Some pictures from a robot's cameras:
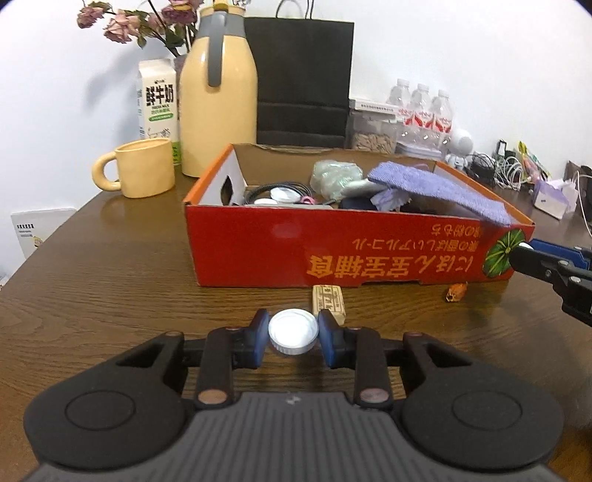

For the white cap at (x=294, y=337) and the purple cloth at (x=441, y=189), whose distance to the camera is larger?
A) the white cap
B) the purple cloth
B) the purple cloth
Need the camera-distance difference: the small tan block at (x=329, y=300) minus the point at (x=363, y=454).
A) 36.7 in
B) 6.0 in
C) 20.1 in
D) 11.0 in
B) 6.0 in
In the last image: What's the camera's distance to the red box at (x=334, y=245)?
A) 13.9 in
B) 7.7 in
B) 7.7 in
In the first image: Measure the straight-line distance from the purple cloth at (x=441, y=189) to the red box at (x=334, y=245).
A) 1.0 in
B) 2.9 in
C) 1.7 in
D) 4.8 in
D) 4.8 in
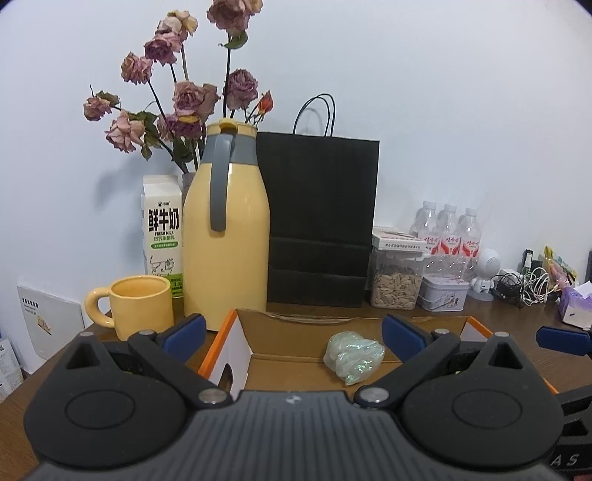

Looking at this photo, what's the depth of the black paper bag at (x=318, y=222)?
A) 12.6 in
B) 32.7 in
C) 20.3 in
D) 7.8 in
C) 20.3 in
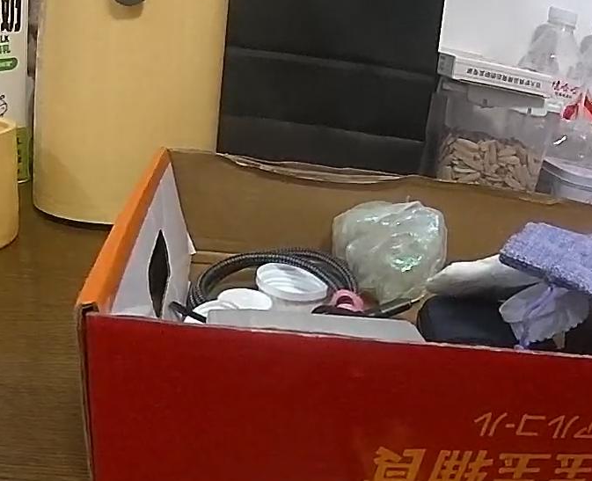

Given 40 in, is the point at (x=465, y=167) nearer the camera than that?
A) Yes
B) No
A) Yes
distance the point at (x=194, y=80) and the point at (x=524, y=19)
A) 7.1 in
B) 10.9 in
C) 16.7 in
C) 16.7 in
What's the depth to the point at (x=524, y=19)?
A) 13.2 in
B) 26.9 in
B) 26.9 in
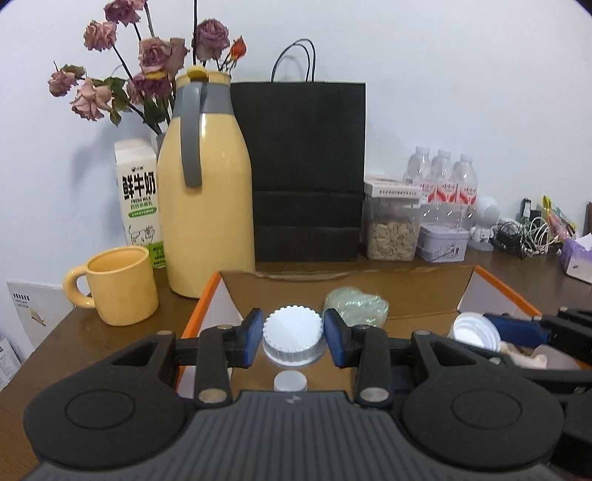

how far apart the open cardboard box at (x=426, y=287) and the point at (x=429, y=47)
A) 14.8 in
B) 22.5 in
B) 22.5 in
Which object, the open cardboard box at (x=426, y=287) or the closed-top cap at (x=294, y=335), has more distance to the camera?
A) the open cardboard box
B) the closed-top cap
A) the open cardboard box
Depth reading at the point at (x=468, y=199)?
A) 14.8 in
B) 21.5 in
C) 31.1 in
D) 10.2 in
B) 21.5 in
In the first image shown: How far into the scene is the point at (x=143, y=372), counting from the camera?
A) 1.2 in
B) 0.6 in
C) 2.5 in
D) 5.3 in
C) 2.5 in
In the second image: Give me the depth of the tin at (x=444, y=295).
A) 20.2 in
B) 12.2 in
A) 20.2 in
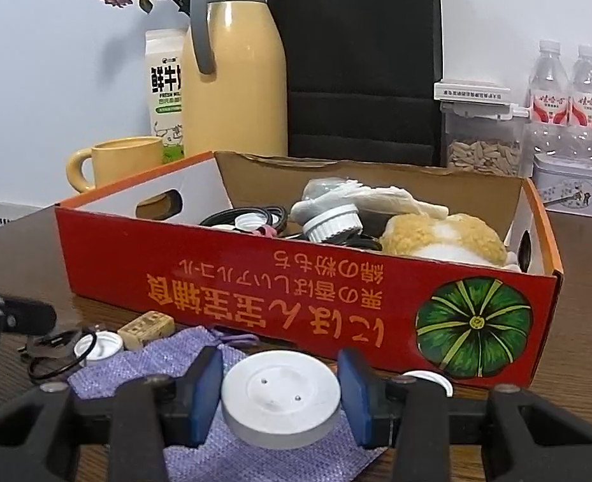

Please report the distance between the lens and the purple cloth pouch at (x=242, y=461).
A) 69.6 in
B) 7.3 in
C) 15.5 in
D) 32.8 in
B) 7.3 in
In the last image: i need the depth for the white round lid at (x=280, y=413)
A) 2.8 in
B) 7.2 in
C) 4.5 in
C) 4.5 in
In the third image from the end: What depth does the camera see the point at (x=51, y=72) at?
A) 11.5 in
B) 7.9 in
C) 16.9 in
C) 16.9 in
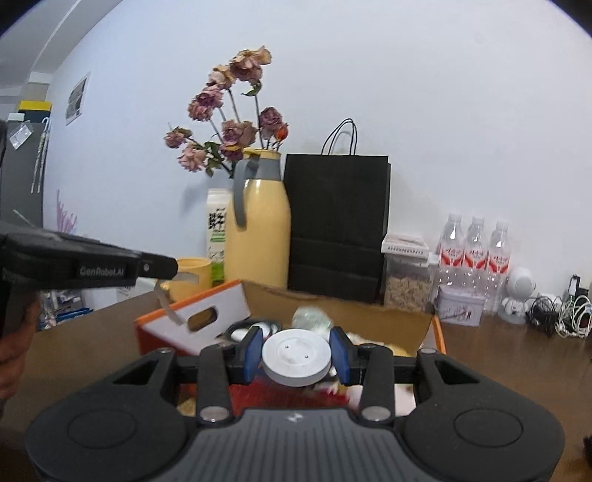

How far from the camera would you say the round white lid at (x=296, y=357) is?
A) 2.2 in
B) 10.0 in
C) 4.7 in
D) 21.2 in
C) 4.7 in
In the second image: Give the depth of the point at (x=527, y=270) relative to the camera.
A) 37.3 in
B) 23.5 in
B) 23.5 in
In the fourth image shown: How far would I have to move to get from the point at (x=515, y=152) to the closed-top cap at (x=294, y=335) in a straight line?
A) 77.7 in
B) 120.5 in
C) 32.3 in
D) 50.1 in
C) 32.3 in
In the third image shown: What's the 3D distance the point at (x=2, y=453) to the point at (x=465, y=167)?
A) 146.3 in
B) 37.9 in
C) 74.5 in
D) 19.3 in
D) 19.3 in
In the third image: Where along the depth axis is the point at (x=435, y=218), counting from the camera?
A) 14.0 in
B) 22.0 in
A) 14.0 in
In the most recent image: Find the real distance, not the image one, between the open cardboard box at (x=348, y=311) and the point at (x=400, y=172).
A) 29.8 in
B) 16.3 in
B) 16.3 in
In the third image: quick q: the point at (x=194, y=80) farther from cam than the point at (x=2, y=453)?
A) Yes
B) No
A) Yes
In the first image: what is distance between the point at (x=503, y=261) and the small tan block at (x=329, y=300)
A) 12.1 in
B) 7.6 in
B) 7.6 in
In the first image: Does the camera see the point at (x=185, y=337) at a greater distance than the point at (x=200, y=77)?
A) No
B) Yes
A) No
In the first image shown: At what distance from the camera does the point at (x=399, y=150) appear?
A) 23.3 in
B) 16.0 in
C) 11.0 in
A) 23.3 in
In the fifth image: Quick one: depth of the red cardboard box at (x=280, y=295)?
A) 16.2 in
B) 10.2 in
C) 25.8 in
B) 10.2 in
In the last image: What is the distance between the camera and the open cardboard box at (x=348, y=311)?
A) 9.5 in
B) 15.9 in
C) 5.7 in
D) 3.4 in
B) 15.9 in
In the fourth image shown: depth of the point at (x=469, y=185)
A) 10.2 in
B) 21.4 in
B) 21.4 in
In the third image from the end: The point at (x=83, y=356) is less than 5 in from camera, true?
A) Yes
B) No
B) No
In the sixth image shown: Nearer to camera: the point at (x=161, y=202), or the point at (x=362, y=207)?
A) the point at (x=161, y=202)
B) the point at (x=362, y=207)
B) the point at (x=362, y=207)
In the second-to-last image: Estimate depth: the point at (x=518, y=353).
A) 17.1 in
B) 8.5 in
B) 8.5 in
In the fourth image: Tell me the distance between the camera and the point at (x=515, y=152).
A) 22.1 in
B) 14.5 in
A) 22.1 in
